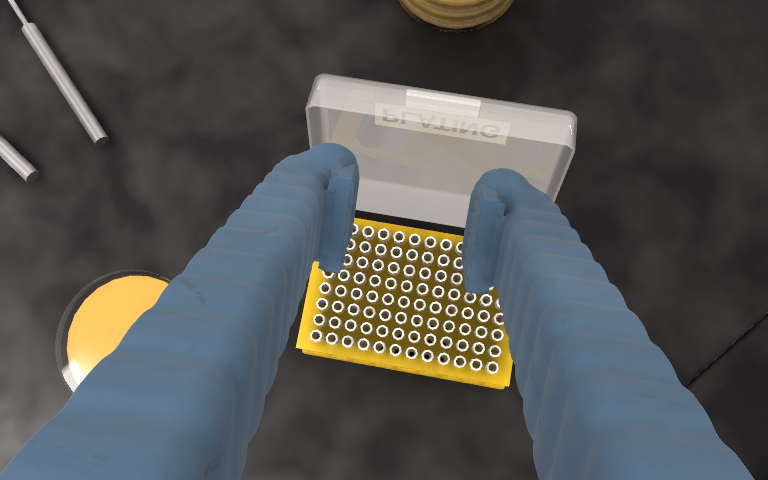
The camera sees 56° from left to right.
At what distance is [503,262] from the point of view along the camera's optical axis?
25.9cm

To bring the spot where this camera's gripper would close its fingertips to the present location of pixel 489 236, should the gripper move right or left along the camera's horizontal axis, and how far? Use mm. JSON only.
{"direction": "right", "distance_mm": 28}

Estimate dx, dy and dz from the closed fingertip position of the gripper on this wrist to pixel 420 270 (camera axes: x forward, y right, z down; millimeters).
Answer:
(105, 9, 27)

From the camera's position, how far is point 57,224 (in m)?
0.478

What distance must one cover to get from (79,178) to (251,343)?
399 mm

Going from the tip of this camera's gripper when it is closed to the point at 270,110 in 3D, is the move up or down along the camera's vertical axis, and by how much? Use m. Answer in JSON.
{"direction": "up", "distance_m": 0.077}

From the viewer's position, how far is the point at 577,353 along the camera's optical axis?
144 mm

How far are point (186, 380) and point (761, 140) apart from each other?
18.01 inches

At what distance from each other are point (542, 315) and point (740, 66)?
384mm

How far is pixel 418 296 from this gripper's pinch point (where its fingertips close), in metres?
0.121

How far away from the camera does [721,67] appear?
476mm

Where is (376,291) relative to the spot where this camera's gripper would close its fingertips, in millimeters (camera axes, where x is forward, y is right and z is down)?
(114, -16, 40)

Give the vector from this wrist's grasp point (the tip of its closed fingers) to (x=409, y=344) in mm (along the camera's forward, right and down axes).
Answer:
(108, 3, 69)

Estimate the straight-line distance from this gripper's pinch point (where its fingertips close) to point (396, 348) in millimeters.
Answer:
153

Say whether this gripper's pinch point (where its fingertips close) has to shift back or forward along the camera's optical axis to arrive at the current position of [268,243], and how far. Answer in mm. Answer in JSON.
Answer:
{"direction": "back", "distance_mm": 121}

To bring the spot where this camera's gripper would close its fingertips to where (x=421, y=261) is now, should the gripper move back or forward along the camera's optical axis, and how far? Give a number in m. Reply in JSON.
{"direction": "forward", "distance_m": 0.116}

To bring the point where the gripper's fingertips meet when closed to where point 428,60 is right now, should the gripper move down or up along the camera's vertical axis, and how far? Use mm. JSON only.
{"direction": "up", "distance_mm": 110}

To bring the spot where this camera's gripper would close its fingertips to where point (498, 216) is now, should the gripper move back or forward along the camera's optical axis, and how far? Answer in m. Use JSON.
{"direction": "back", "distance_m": 0.035}

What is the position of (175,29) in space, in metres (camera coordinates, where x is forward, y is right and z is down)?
(0.499, -0.143, -0.145)

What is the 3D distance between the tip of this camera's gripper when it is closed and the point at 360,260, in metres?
0.116
